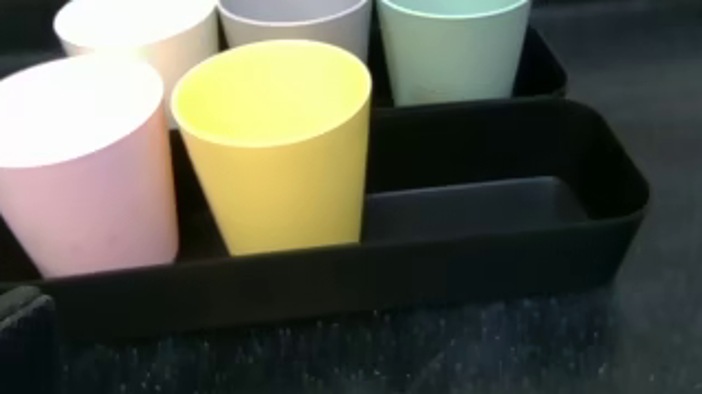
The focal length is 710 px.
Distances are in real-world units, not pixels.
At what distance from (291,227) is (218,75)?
76mm

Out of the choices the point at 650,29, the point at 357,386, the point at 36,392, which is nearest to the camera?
the point at 36,392

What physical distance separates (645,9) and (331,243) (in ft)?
1.20

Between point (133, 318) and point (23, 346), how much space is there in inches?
8.08

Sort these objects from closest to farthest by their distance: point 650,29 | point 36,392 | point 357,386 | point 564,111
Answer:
point 36,392 < point 357,386 < point 564,111 < point 650,29

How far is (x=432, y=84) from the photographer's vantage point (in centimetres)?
36.4

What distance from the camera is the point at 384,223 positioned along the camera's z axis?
34.6 cm

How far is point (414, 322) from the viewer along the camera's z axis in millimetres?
300

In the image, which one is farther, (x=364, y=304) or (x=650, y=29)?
(x=650, y=29)

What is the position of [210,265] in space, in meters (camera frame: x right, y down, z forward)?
(-0.053, 0.025, 0.274)

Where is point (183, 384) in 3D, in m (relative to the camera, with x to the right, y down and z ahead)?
(-0.064, 0.071, 0.283)

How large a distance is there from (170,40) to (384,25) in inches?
4.38

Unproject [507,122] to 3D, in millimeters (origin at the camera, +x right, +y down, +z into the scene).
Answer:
(76, -37, 344)

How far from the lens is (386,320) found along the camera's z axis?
0.989 ft

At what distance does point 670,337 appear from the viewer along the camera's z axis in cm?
28.4

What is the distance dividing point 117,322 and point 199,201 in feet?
0.27

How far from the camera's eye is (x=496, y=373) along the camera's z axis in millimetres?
277

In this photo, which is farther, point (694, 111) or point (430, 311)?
point (694, 111)

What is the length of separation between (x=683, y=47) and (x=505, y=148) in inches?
8.31

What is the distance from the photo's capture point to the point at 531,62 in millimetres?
402

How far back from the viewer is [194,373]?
0.941 ft

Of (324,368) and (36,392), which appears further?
(324,368)

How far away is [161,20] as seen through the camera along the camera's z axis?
377 millimetres
